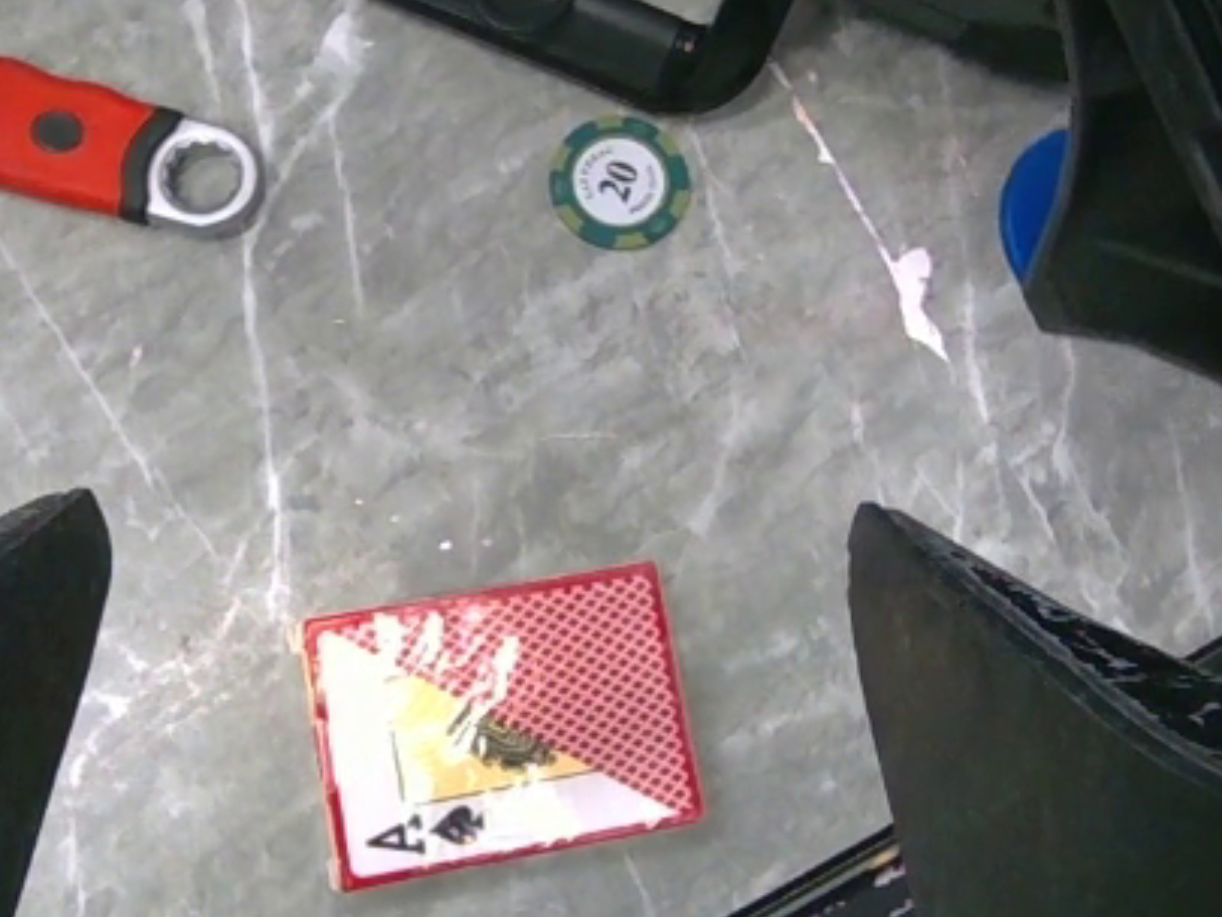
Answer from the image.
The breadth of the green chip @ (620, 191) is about 0.040 m.
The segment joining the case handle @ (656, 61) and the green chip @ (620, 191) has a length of 0.037 m.
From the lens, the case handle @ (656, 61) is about 0.362 m away.
